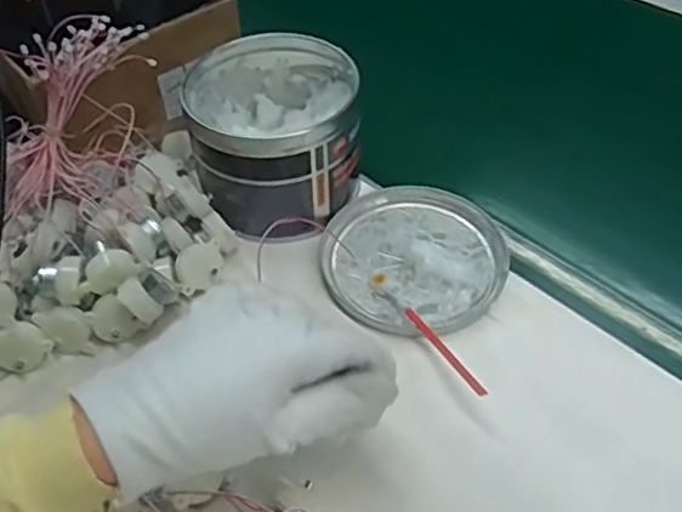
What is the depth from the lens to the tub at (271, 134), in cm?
53.5
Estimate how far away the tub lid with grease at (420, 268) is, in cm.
50.3
